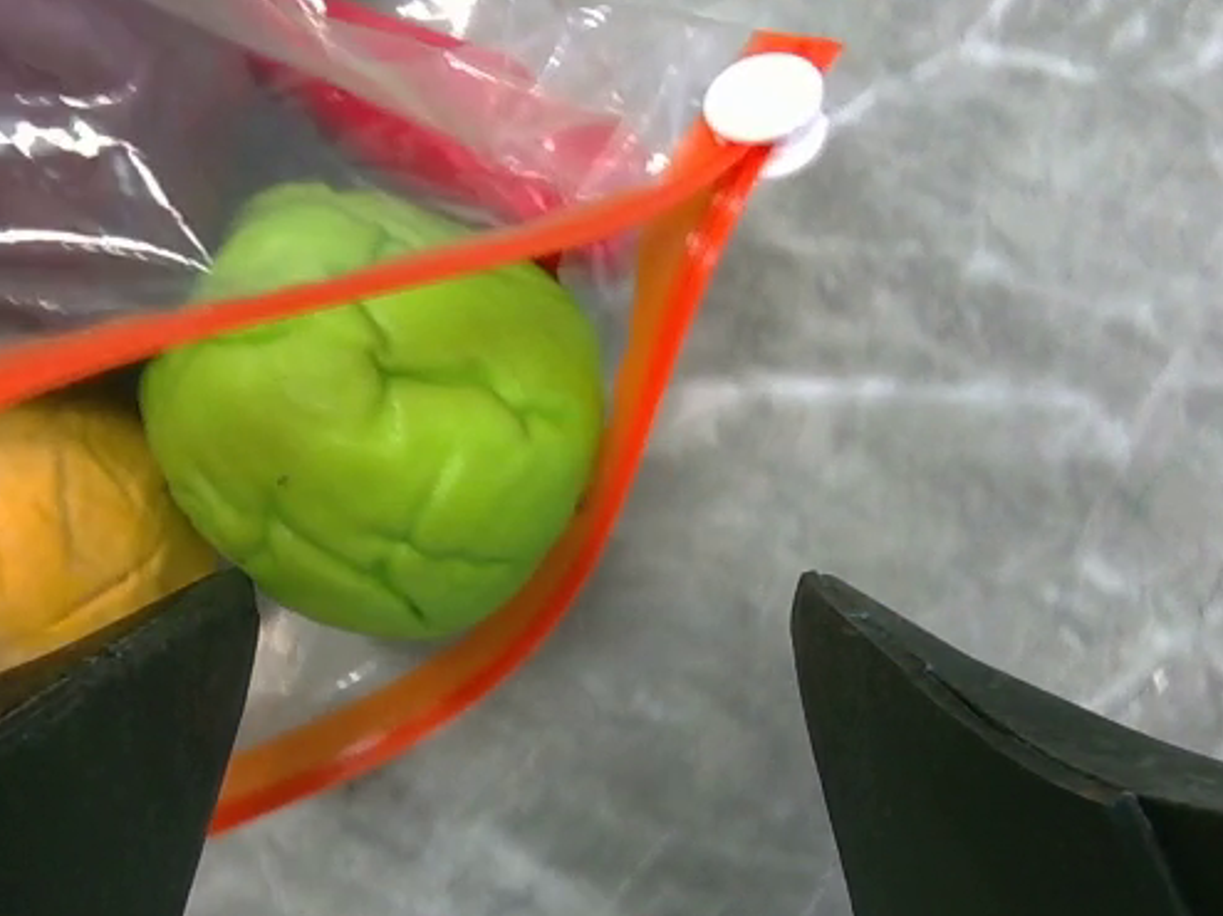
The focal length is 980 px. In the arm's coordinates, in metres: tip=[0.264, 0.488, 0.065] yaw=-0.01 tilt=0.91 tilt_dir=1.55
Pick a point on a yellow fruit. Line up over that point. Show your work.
Yellow fruit: at (8, 538)
Going straight down, the gripper lands at: (520, 596)
Error right in the image ≈ -0.076 m
Error up in the image ≈ 0.009 m
Image right, in the arm's axes = (cos(yaw), sin(yaw)) = (cos(-0.01), sin(-0.01)) = (1.000, -0.010)
Image up, in the arm's axes = (-sin(yaw), cos(yaw)) = (0.010, 1.000)
Move = error right × image right + error up × image up = -0.076 × (1.000, -0.010) + 0.009 × (0.010, 1.000) = (-0.076, 0.010) m
Target = tip + move = (0.264, 0.488) + (-0.076, 0.010) = (0.188, 0.498) m
Distance to move = √((-0.076)² + 0.010²) = 0.077 m
Lined up before the move (within 0.02 m)? 0.077 ≥ 0.02, so no
